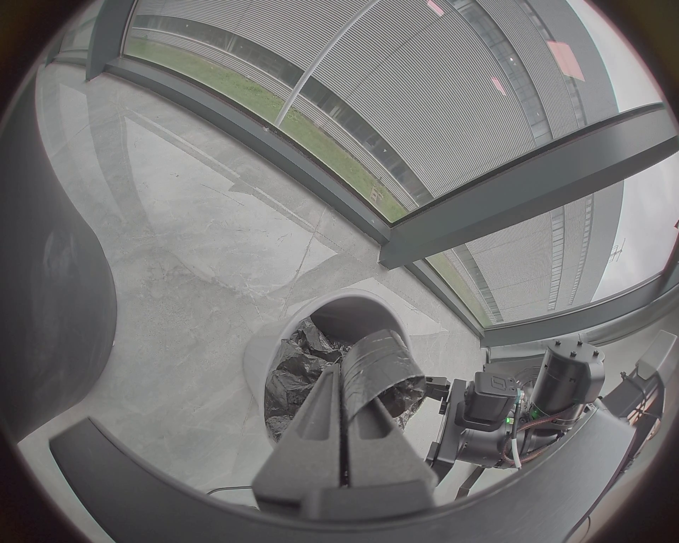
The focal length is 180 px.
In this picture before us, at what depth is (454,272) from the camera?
2.754ft

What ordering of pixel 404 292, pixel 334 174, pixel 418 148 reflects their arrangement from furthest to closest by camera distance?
pixel 404 292 > pixel 334 174 > pixel 418 148

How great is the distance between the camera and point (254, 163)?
44.6cm

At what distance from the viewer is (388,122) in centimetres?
38.8

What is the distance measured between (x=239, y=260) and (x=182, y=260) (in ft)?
0.39

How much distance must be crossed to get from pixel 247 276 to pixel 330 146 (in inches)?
17.46

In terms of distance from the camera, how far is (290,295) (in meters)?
0.42

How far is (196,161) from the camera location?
0.34m

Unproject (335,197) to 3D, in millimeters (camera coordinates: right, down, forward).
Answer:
(-14, -238, 557)

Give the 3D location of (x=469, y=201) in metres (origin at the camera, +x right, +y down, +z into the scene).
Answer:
(0.376, -0.205, 0.443)

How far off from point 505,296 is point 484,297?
5.60 inches

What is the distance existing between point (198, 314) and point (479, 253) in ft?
3.19

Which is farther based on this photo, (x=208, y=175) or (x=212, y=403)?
(x=208, y=175)

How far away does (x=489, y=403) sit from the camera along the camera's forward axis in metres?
0.10

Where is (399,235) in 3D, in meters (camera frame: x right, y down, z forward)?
(0.214, -0.135, 0.642)

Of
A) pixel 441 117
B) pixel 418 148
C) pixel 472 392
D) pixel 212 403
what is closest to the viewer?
pixel 472 392

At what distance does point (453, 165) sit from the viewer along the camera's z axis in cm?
43.2

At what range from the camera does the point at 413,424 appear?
0.57m

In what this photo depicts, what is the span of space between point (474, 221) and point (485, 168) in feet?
0.59

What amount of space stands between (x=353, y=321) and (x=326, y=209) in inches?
15.86

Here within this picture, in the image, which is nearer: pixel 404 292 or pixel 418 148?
pixel 418 148

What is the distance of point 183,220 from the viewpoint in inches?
11.94

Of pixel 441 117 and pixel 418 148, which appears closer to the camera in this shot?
pixel 441 117
